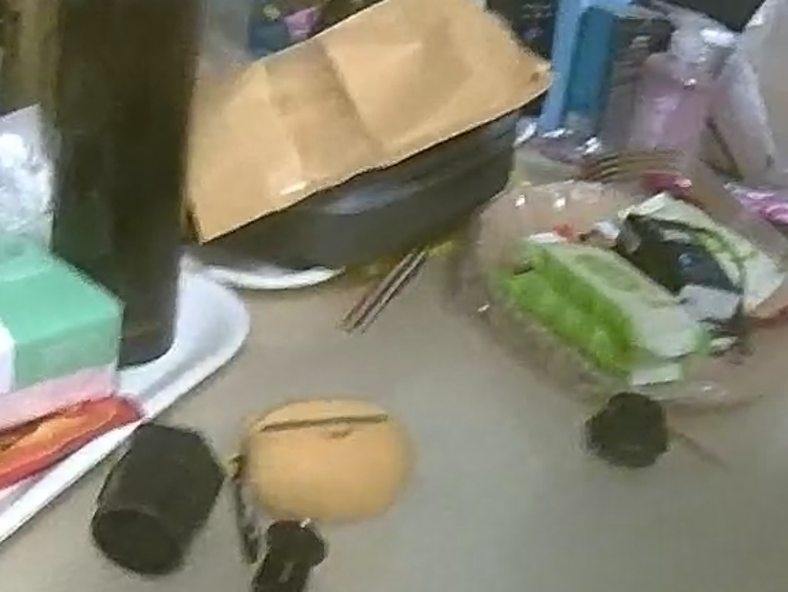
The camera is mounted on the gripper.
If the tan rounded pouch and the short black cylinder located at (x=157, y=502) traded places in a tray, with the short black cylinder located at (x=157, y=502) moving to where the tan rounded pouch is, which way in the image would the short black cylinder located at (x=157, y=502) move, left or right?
right
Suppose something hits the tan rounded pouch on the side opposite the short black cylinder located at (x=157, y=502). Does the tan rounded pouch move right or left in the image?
left
